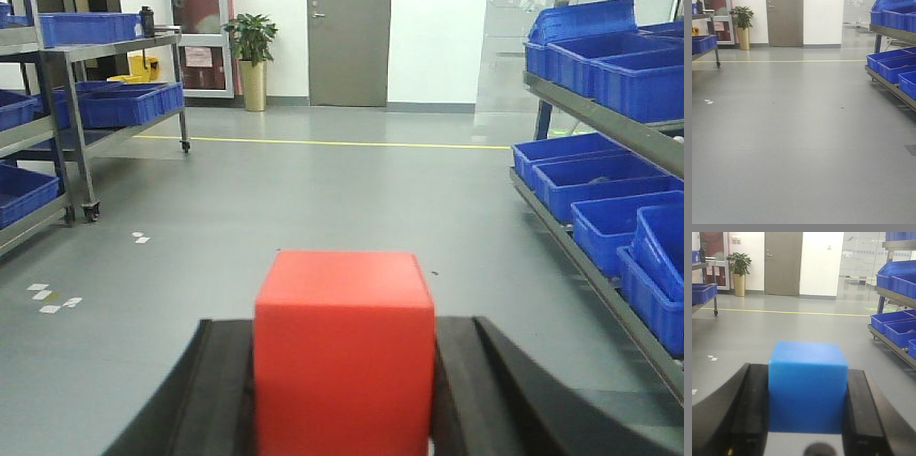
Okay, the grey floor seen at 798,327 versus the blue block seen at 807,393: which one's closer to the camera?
the blue block
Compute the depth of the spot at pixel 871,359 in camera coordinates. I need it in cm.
258 cm
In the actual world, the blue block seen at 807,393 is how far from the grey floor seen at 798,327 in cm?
333 cm
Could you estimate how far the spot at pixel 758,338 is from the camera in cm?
291 cm
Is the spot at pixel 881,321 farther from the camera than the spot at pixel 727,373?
yes
